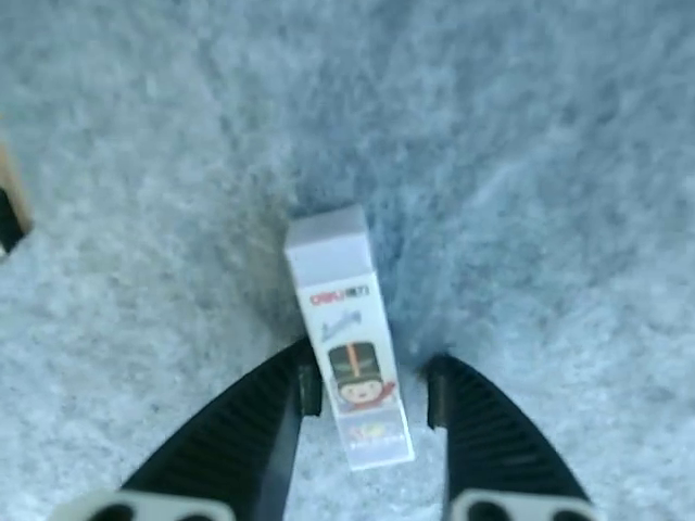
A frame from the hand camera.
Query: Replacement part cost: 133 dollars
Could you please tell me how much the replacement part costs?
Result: 133 dollars
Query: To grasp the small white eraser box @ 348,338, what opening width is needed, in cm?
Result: 1.7cm
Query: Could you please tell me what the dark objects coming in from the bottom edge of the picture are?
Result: Black gripper fingers
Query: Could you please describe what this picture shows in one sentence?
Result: A small white eraser with a cartoon figure on its wrapper lies on a mottled blue-grey surface between two black gripper fingers.
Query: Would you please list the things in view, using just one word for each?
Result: Eraser, gripper, surface
